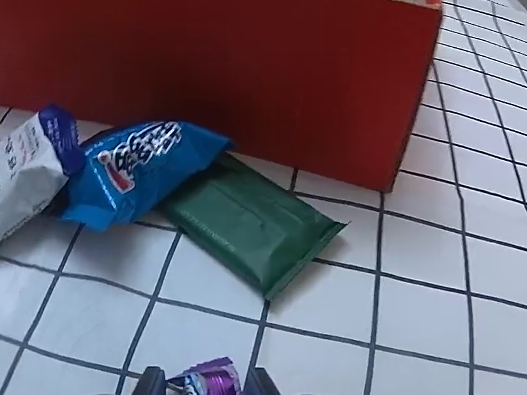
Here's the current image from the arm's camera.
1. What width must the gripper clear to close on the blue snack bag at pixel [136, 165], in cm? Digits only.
4.1
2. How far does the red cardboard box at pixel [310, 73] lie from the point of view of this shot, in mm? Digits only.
196
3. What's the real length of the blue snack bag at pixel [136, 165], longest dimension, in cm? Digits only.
7.3
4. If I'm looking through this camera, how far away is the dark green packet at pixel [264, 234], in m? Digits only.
0.211
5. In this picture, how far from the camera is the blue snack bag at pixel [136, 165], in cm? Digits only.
20.4
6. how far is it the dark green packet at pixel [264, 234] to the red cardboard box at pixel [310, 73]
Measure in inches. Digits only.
3.0
